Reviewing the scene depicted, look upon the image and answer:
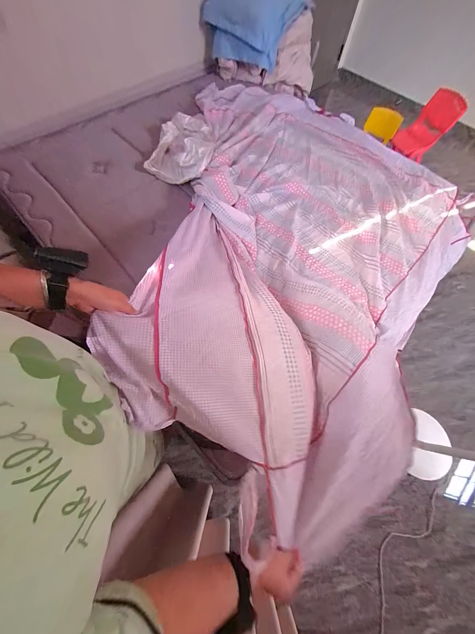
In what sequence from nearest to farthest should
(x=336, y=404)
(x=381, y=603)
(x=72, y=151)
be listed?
(x=336, y=404)
(x=381, y=603)
(x=72, y=151)

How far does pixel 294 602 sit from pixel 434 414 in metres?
0.962

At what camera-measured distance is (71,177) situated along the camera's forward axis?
1.070m

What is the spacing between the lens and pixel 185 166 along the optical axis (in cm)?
94.9

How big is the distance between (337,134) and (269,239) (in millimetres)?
759

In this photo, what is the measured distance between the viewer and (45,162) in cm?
108.7

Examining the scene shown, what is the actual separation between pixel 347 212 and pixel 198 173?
0.674 meters

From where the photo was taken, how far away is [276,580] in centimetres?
36.3

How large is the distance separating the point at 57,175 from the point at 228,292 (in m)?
1.207

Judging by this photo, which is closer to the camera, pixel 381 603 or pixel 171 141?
pixel 381 603

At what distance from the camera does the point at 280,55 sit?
3.926 feet

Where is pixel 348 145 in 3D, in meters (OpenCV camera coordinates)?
(0.564, -0.872, 1.081)

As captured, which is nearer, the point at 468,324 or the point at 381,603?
the point at 381,603

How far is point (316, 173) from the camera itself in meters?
1.004

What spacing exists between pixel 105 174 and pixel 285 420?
130.6 cm

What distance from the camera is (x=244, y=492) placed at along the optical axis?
396mm

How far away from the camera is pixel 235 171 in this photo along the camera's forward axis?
1001 millimetres

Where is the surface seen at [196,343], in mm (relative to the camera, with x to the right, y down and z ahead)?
(-84, 54, 440)

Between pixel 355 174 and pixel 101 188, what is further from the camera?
pixel 101 188

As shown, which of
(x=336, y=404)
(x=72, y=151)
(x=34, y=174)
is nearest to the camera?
(x=336, y=404)

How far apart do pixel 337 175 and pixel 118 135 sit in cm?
115.3

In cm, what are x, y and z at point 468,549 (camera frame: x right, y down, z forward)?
(88.0, 88.5, 80.8)

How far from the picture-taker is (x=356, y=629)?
71.9 centimetres
